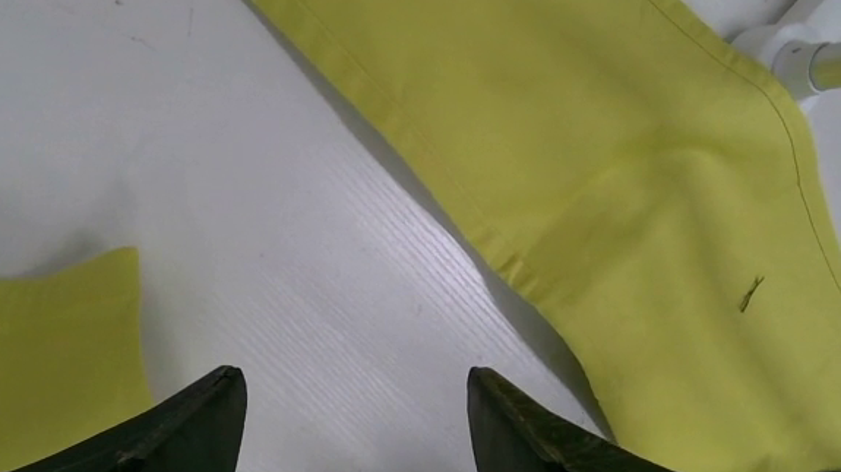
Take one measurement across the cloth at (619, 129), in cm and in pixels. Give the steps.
True size: about 18.9 cm
Edges: (479, 249), (723, 42)
Apparent size = sqrt((723 - 479)^2 + (249 - 42)^2) = 320 px
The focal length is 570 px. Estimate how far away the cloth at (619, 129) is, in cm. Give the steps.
Depth = focal length * true size / apparent size = 570 * 18.9 / 320 = 33.7 cm
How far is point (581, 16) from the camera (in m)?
0.310
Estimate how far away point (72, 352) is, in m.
0.266
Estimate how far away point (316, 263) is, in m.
0.299
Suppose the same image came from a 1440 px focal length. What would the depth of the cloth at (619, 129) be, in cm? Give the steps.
Depth = focal length * true size / apparent size = 1440 * 18.9 / 320 = 85.0 cm
